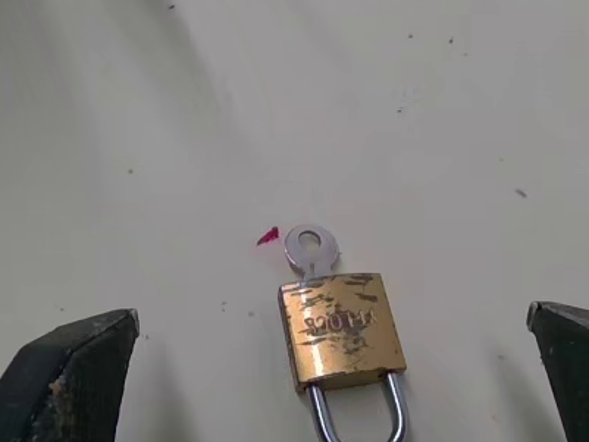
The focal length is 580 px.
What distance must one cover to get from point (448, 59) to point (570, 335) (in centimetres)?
12.2

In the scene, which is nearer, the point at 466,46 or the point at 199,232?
the point at 199,232

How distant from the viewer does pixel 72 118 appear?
0.162m

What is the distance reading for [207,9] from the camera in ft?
0.622

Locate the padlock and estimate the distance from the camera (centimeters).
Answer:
(344, 332), 12.6 centimeters

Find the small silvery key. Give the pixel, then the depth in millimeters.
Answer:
(310, 250), 148 millimeters

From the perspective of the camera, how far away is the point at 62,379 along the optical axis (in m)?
0.069

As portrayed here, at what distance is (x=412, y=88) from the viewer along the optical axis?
18.2cm

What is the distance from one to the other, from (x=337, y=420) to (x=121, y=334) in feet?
0.183

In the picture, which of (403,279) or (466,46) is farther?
(466,46)

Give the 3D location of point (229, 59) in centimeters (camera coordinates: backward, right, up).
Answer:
(-18.0, -2.0, 4.9)

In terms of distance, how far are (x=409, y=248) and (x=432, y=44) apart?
0.078 metres

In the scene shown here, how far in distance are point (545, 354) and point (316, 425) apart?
0.163 ft

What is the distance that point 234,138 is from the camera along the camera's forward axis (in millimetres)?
165

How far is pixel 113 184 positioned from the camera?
15.2 centimetres

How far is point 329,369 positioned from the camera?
0.121m

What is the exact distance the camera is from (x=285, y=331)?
130 mm

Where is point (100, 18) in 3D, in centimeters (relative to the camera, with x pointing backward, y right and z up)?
(-18.3, -6.0, 6.3)
